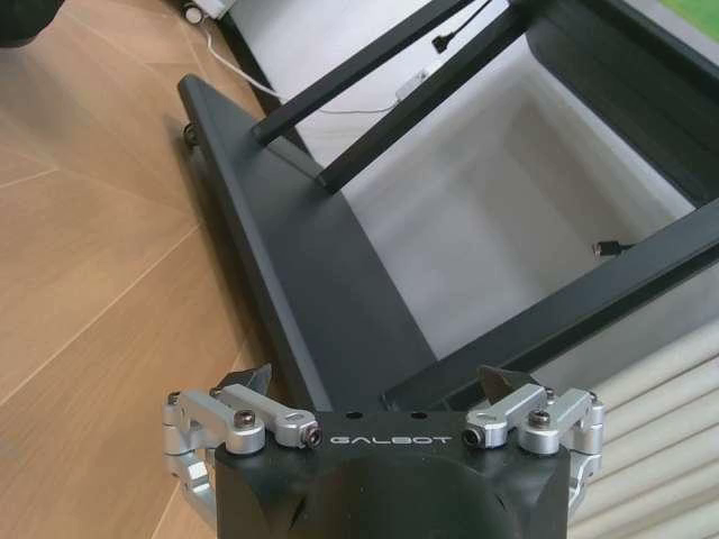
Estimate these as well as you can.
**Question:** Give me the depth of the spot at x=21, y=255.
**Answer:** Around 380 mm.

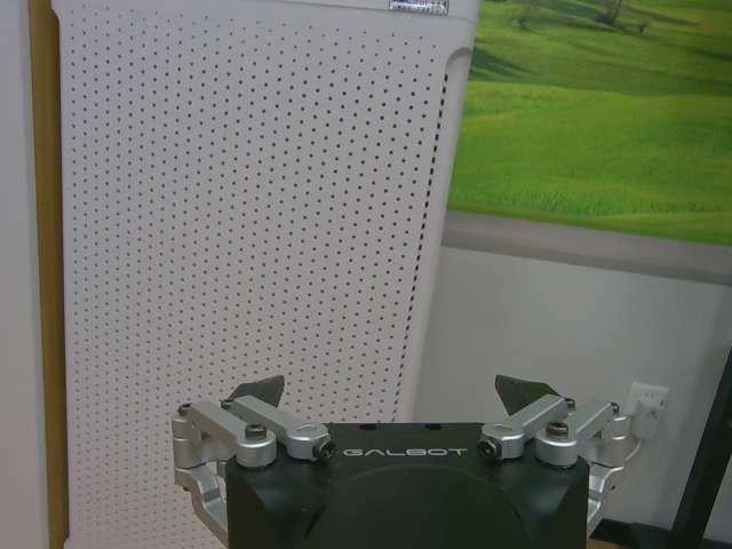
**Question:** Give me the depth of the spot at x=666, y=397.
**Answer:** Around 1053 mm.

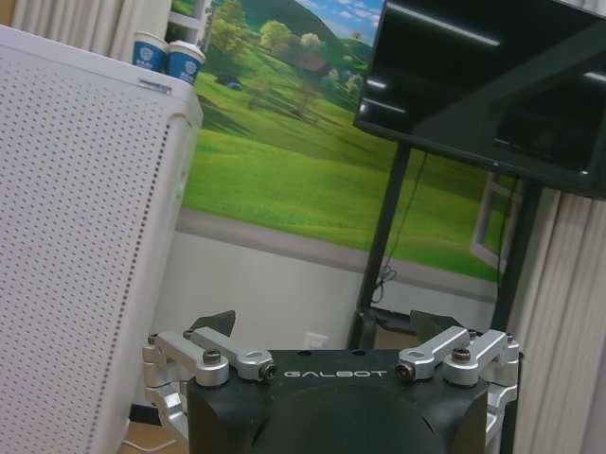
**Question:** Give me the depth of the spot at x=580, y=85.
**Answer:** Around 1195 mm.

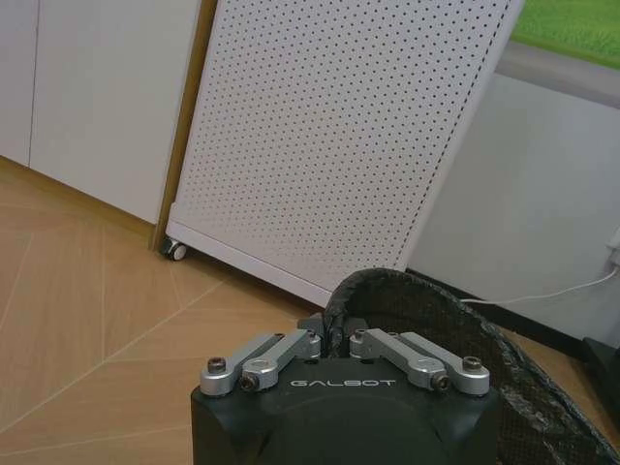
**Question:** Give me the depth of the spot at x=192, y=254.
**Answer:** Around 1003 mm.

